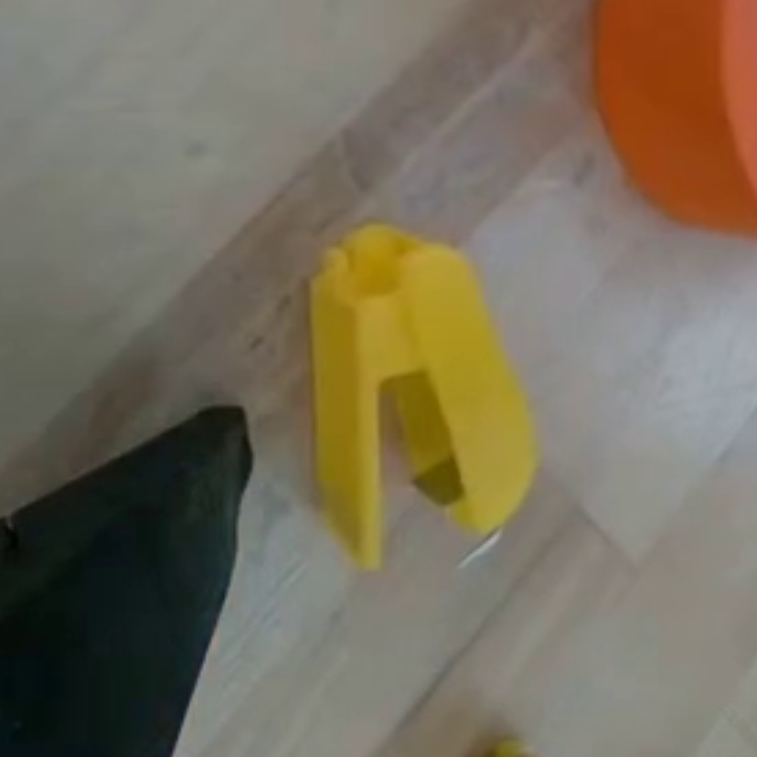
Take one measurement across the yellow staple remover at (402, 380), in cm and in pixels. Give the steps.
Physical size ≈ 3.6 cm
Edges: (360, 229), (437, 504)
Size in pixels = sqrt((437 - 360)^2 + (504 - 229)^2) = 286 px
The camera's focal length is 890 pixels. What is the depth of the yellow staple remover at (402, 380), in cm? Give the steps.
Distance from the camera = focal length * physical size / size in pixels = 890 * 3.6 / 286 = 11.2 cm
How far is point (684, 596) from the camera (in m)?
0.160
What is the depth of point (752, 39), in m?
0.109
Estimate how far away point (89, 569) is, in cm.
7.0
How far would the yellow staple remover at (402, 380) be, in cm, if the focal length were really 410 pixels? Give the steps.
Distance from the camera = focal length * physical size / size in pixels = 410 * 3.6 / 286 = 5.2 cm
